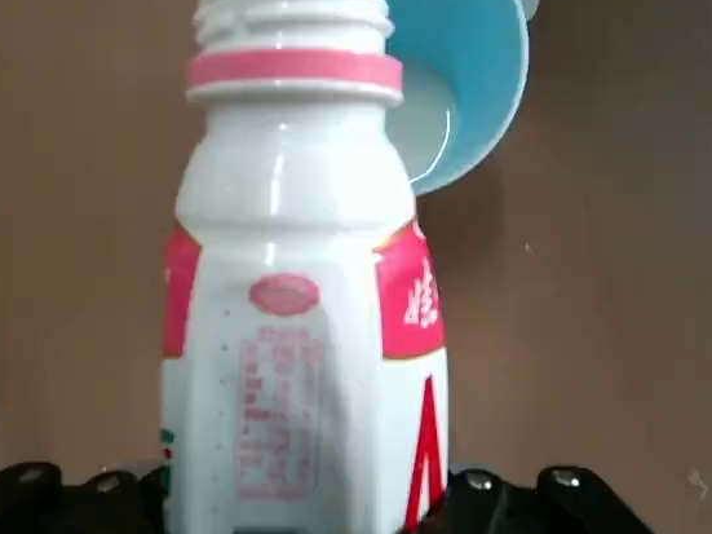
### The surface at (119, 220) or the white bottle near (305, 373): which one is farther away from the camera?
The surface at (119, 220) is further.

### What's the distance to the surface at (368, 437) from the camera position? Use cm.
Looks like 8.6 cm.

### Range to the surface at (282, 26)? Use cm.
Close to 8.6 cm.

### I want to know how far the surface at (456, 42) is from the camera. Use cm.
About 17.3 cm.

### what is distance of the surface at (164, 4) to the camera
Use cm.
22.0 cm, roughly.

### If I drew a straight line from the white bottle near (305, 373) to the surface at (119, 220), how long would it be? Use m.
Around 0.176 m, point to point.

